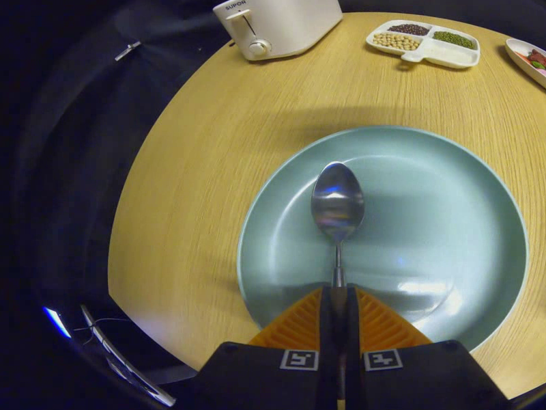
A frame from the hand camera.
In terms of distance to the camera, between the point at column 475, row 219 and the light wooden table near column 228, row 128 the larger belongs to the light wooden table near column 228, row 128.
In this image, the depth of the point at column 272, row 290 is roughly 161 mm.
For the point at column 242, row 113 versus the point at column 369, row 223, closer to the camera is the point at column 369, row 223.
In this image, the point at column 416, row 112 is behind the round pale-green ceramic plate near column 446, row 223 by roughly 41 mm.
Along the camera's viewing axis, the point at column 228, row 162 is 249 mm out.
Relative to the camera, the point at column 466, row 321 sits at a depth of 91 mm.
